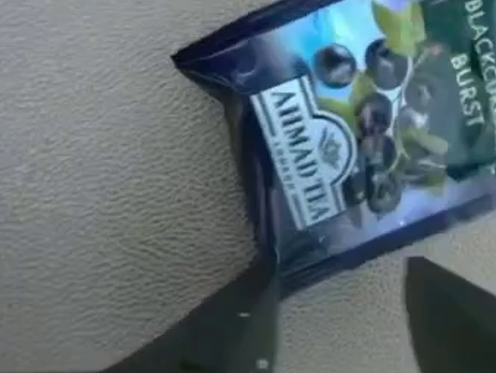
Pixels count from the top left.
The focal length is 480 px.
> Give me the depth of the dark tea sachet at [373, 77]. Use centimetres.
9.0 centimeters.
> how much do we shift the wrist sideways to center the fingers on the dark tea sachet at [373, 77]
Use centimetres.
Right: 0.3 centimeters.
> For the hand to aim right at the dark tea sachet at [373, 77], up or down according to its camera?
Up.
